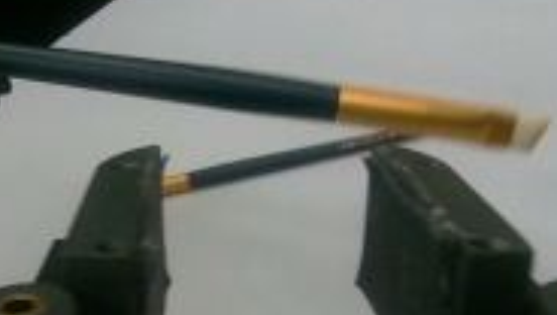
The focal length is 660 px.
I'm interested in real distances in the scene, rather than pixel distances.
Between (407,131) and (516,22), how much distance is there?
0.238 meters

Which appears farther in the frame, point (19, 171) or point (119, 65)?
point (19, 171)

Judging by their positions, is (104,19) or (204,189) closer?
(204,189)

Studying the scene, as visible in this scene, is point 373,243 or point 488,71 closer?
point 373,243

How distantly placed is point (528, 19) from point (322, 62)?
103 mm

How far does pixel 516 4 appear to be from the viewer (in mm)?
355

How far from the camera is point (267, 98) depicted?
0.128 metres

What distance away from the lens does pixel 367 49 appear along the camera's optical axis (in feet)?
1.196

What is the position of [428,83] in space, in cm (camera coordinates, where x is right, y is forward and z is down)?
(7.0, 32.2, -3.4)

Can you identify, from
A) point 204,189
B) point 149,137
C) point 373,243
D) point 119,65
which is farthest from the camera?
point 149,137

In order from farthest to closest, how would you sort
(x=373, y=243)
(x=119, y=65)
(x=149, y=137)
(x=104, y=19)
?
(x=104, y=19) > (x=149, y=137) > (x=119, y=65) > (x=373, y=243)

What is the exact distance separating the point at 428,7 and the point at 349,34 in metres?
0.045

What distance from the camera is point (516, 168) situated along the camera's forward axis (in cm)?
26.0

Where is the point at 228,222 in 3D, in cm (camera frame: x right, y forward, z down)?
(-2.2, 28.4, 2.8)

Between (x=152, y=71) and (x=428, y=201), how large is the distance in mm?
63

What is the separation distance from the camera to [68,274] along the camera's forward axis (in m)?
0.069

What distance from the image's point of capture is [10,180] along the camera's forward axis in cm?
37.0

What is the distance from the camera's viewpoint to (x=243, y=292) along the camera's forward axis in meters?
0.248

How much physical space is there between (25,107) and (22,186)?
100mm

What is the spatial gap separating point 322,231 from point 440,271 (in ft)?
0.594

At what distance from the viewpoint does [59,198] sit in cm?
33.9

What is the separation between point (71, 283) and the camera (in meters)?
0.070

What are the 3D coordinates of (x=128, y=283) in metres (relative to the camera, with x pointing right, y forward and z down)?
(-0.016, 0.070, 0.014)
